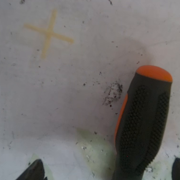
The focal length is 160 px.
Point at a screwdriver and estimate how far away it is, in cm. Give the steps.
Location: (141, 129)
Opposite edges: (115, 141), (158, 151)
Size in the image = sqrt((158 - 115)**2 + (151 - 141)**2) = 44 px
Actual size ~ 2.7 cm
Distance = focal length * actual size / size in the image = 160 * 2.7 / 44 = 9.8 cm
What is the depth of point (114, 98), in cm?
11.8
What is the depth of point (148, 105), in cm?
9.3
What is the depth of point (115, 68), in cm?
11.5
